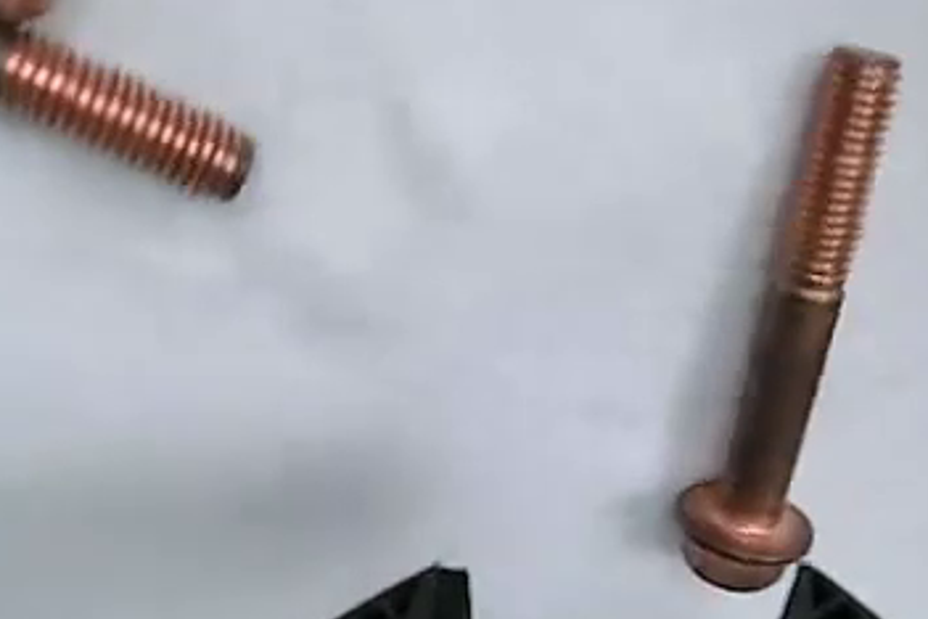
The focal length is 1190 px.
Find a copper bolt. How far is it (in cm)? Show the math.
Position in the image: (791, 321)
Endpoints: (729, 589), (837, 47)
Size in the image = √((837 − 729)² + (589 − 47)²) = 553 px
Actual size ≈ 7.9 cm
Depth = focal length × actual size / size in the image = 1190 × 7.9 / 553 = 17.0 cm
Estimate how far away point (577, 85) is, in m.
0.148
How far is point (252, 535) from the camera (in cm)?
17.5
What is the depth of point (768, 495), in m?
0.173
